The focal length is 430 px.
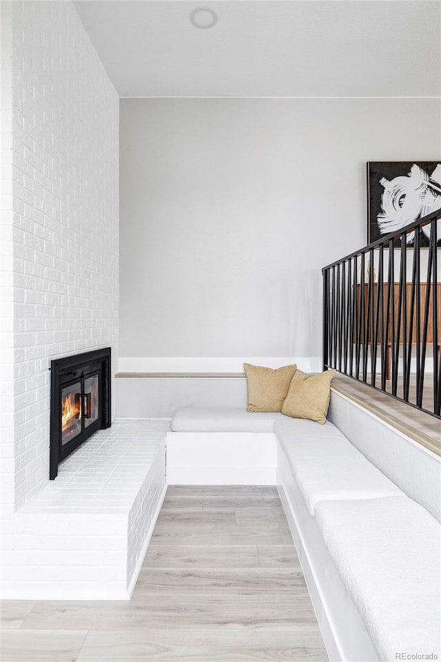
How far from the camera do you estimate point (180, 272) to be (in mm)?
3916

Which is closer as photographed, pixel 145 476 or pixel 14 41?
pixel 14 41

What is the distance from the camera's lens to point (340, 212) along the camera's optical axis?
3924mm

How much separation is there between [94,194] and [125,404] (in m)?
1.69

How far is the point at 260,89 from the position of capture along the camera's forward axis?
3.71 metres

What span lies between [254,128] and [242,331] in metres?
1.83

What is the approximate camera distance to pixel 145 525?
92.7 inches

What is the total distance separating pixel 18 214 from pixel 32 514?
1.35 m

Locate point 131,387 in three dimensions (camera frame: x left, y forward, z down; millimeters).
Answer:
(744, 3623, 472)

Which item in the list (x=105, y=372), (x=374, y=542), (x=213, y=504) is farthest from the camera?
(x=105, y=372)

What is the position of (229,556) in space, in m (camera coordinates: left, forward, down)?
(-0.05, 2.20, 1.15)

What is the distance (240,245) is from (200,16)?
172 centimetres

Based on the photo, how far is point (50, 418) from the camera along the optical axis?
2307 mm

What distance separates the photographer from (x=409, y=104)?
386cm

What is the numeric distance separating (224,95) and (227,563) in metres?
3.65

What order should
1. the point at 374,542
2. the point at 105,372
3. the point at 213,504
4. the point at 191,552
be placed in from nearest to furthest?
the point at 374,542
the point at 191,552
the point at 213,504
the point at 105,372

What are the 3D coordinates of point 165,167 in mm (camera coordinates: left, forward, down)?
(496, 3908, -1483)

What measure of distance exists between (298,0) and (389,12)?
24.2 inches

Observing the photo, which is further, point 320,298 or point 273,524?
point 320,298

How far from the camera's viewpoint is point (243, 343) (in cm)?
392

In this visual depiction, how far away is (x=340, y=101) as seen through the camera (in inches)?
152

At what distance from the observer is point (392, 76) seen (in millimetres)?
3494

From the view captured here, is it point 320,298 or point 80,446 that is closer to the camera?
point 80,446
